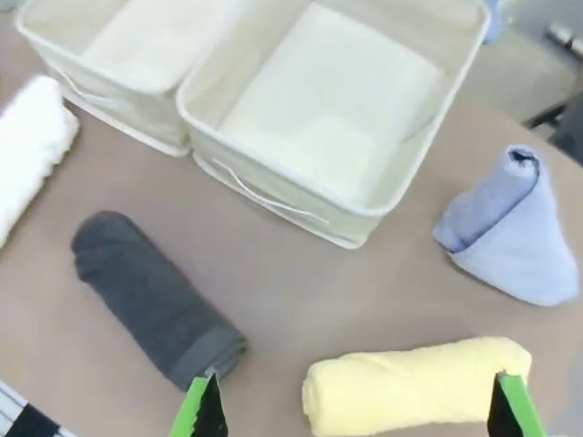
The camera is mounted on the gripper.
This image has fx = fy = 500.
Prompt: To keep a tool well away from the dark grey roll at pixel (189, 340), on which side of the yellow roll at pixel (355, 392) should it wait, left or right in the image?
Response: Right

Prompt: After the wrist spins the camera 360 degrees about its viewing axis, where does the dark grey roll at pixel (189, 340) appear, left or right?
Response: Left

